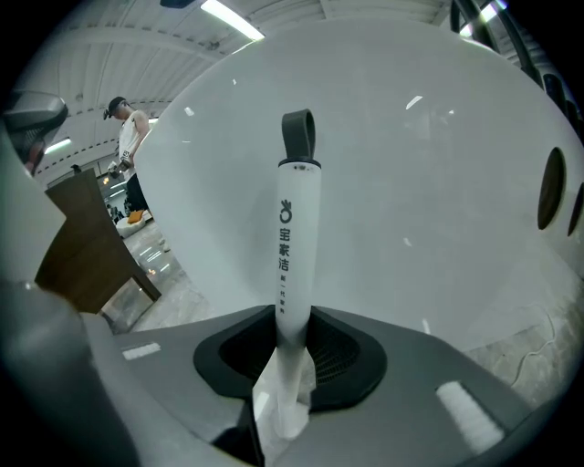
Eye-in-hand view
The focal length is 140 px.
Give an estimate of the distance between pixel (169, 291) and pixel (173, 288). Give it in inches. I get 1.3 inches.
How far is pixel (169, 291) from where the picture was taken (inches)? 23.3 inches, roughly.
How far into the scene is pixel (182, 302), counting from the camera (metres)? Maybe 0.519 metres.
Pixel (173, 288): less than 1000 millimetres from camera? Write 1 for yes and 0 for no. 1
